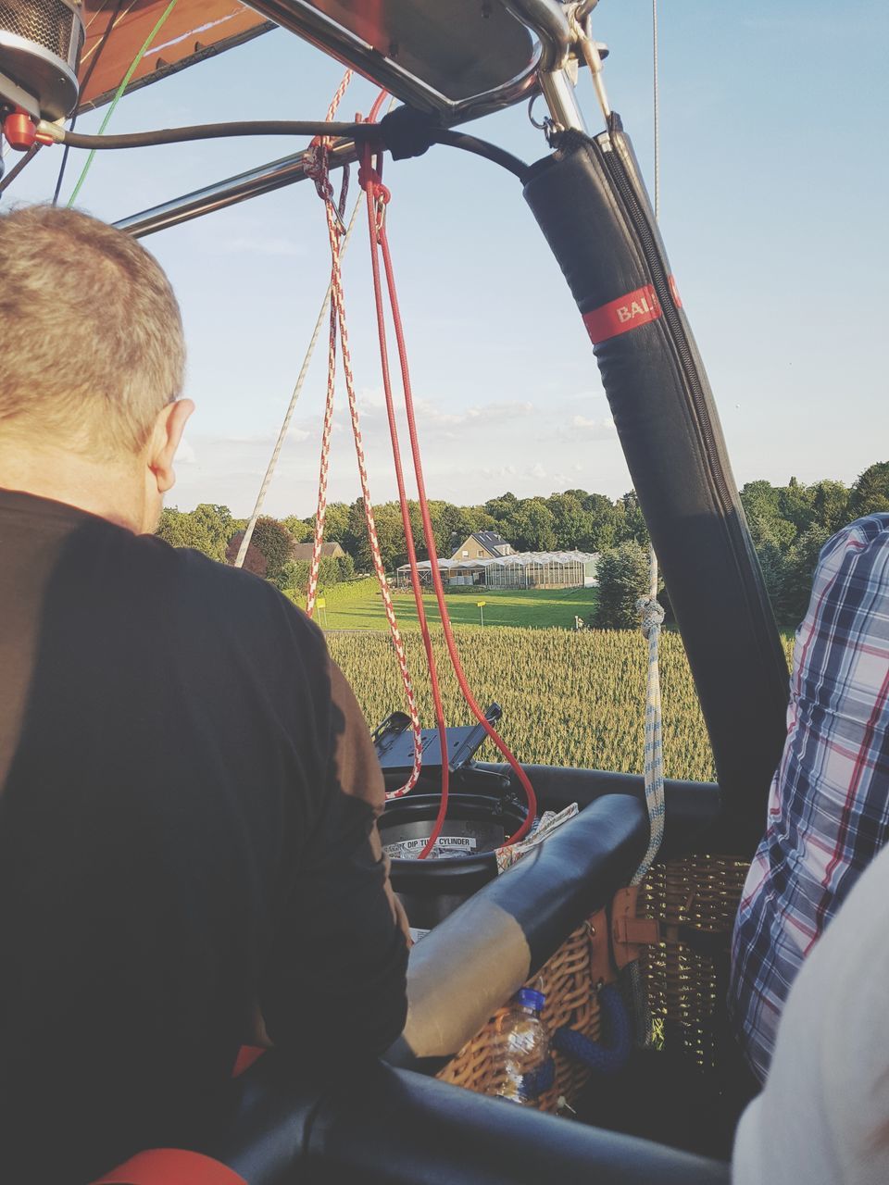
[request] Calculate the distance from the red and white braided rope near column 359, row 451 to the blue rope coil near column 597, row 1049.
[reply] 4 ft.
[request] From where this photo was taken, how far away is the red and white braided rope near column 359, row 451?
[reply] 8 ft.
